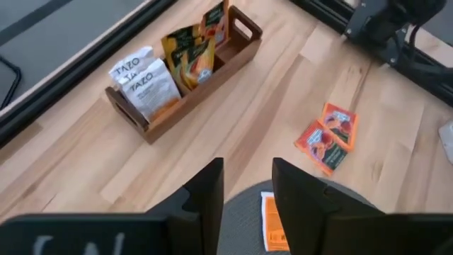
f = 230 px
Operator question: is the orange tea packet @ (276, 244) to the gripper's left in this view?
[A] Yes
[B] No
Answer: B
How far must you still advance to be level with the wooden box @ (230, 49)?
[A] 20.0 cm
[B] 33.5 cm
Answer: B
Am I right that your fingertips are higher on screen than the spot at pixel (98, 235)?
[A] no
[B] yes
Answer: B
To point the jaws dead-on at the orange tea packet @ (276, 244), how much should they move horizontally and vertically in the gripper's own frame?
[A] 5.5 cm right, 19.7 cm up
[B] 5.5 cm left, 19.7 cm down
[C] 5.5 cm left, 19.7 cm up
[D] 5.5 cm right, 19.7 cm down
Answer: D
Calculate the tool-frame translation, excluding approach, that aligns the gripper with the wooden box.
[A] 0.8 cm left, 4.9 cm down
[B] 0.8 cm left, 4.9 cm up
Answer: B
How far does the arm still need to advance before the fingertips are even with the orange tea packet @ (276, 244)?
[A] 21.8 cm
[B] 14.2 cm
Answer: B
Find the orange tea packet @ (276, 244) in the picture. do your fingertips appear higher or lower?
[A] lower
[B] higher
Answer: B
